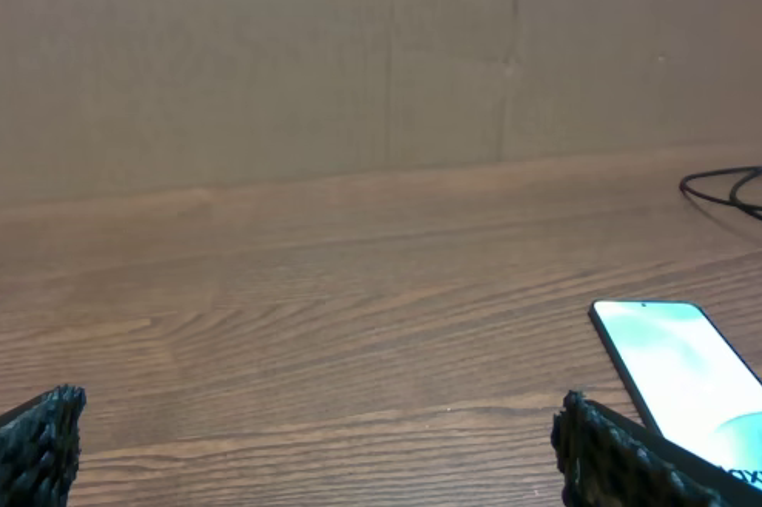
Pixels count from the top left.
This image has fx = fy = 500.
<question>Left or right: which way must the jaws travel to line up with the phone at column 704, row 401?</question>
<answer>right</answer>
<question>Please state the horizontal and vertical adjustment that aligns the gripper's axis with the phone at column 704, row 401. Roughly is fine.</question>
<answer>right 22 cm; down 14 cm</answer>
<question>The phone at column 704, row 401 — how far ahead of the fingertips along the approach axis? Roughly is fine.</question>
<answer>15 cm</answer>
